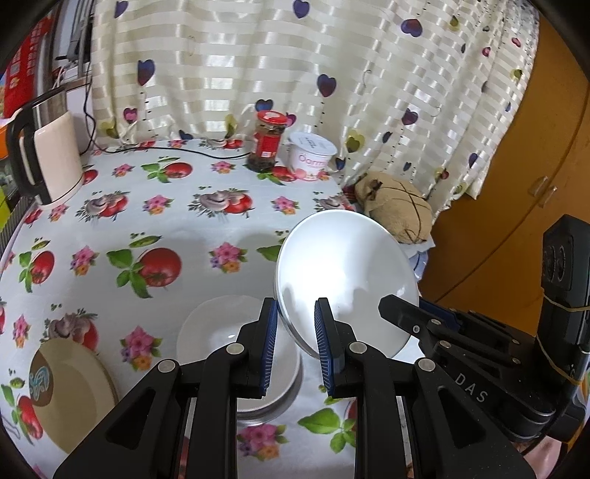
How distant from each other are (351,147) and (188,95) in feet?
1.61

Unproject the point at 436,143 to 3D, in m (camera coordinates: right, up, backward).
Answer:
(0.544, 0.396, -0.672)

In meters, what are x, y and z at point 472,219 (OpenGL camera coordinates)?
(0.748, 0.115, -0.724)

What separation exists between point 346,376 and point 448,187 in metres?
0.93

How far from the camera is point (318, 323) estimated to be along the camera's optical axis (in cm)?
10.0

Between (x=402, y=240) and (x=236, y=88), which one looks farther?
(x=402, y=240)

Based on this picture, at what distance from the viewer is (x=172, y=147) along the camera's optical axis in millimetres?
475

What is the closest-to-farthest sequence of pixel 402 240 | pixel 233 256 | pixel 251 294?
pixel 251 294 → pixel 233 256 → pixel 402 240

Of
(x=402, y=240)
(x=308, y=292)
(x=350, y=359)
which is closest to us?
(x=350, y=359)

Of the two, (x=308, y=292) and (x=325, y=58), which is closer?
(x=308, y=292)

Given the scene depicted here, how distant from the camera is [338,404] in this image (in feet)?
0.75

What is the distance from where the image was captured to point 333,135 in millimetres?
542

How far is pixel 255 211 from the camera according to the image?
0.41m

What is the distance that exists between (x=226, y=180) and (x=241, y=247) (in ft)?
0.59

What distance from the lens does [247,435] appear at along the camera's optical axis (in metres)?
0.18

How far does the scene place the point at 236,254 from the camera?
0.33m

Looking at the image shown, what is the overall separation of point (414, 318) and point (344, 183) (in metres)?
0.68

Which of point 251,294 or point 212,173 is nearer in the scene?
point 251,294

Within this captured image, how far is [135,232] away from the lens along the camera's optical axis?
30.1 centimetres

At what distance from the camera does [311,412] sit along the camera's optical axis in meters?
0.22

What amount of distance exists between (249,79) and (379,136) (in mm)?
399

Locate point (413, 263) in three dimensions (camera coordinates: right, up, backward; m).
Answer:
(0.412, -0.055, -0.702)

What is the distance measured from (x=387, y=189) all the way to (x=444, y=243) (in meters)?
0.48
